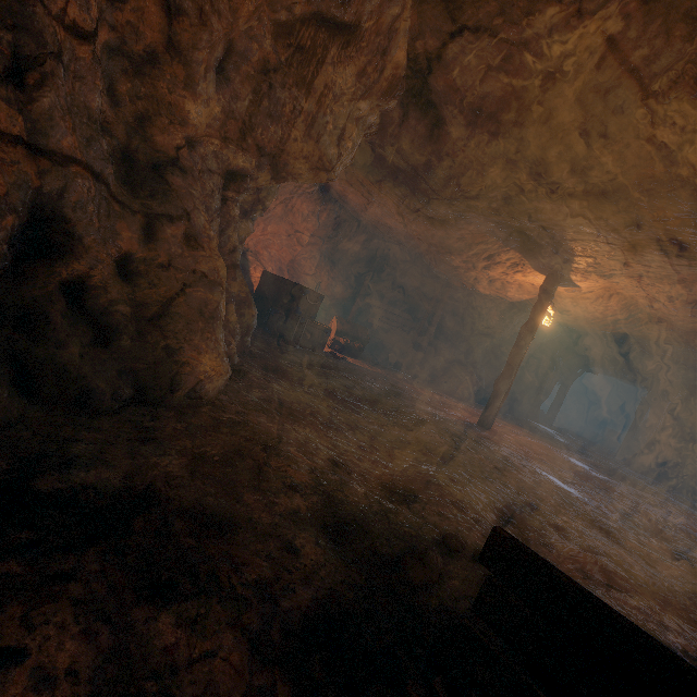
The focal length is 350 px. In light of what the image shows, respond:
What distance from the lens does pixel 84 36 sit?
269 cm

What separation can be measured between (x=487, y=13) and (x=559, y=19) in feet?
2.33

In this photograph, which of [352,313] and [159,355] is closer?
[159,355]

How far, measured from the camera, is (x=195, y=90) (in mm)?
3779

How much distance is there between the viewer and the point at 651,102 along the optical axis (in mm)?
3732

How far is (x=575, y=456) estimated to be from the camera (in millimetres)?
11719

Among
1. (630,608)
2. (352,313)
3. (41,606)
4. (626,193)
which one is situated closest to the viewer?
(41,606)

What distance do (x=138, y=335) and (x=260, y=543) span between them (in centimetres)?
220

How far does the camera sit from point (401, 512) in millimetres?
2988

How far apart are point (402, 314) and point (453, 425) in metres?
8.96

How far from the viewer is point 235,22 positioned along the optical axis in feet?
10.6

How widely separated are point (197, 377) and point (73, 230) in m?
1.57

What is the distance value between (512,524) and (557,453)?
7785mm

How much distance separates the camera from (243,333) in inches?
256

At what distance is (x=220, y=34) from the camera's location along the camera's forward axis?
334 cm

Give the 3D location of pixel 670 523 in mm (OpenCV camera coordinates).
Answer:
(7074, 3842, 7660)

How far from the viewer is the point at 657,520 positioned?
7496mm

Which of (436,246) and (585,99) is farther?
(436,246)

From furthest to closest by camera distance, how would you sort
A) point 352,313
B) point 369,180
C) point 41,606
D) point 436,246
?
point 352,313 → point 436,246 → point 369,180 → point 41,606

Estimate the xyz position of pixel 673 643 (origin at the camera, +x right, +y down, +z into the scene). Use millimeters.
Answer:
(2454, 2224, 2631)

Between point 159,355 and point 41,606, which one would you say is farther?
point 159,355

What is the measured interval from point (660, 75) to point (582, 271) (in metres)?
6.19

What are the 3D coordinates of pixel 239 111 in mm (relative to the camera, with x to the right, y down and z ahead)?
(-1389, -3005, 4422)
